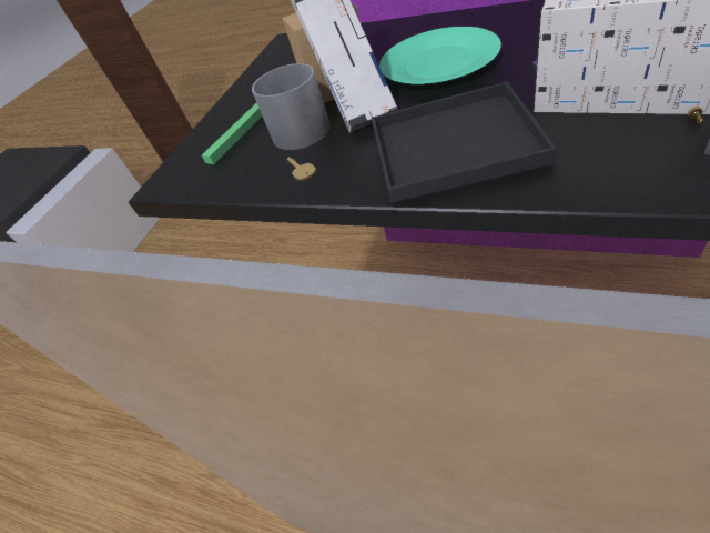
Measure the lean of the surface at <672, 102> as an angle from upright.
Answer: 0°
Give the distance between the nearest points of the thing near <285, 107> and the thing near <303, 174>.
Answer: 2.0 centimeters
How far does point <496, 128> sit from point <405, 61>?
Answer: 24.1 centimeters
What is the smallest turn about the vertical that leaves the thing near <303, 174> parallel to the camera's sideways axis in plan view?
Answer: 57°
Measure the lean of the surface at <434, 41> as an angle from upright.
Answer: 70°
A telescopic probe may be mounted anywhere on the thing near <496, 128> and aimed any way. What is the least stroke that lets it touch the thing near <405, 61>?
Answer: 4.6 centimeters
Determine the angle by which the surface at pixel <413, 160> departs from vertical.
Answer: 90°
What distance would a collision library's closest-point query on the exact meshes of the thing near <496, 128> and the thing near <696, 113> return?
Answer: 14.0 centimeters
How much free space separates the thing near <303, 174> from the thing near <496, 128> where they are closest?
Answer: 8.1 centimeters
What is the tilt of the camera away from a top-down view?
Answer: 44°
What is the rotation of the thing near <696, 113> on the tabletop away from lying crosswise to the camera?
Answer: 82°
